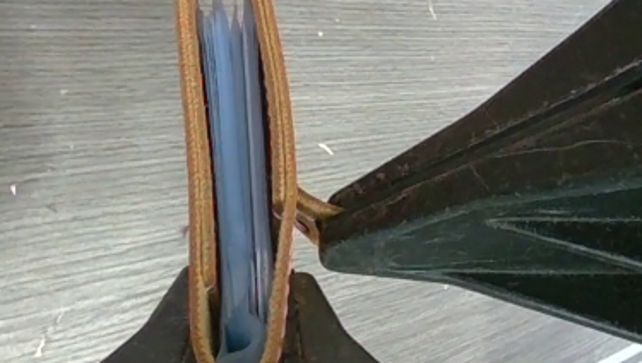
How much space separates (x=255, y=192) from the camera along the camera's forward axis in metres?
0.108

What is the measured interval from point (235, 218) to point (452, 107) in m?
0.303

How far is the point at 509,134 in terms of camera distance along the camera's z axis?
0.441ft

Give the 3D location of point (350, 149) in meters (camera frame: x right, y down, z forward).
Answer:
(0.013, -0.014, 0.345)

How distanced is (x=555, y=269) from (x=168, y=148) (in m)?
0.165

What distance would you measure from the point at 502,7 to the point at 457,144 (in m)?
0.297

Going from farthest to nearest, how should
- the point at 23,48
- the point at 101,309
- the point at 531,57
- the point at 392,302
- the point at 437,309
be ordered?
the point at 531,57 → the point at 437,309 → the point at 392,302 → the point at 101,309 → the point at 23,48

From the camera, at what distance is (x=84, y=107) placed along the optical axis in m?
0.250

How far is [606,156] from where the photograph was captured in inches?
4.63

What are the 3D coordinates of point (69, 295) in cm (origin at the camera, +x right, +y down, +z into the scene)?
(-9.0, 4.0, 25.5)

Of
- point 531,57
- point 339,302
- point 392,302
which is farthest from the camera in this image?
point 531,57

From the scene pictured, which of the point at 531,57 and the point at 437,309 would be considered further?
the point at 531,57

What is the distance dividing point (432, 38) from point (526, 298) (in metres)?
0.241

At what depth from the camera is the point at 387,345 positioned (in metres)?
0.384

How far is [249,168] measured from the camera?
0.109 metres

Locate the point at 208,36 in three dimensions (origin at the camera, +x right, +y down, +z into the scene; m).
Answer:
(-0.018, -0.022, 0.114)

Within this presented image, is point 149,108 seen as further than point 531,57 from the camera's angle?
No

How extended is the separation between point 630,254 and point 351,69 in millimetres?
216

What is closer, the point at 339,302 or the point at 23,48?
the point at 23,48

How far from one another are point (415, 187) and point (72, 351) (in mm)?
170

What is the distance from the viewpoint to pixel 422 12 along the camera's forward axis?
368mm

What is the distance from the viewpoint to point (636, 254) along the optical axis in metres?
0.138

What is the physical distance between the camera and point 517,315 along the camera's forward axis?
1.543ft
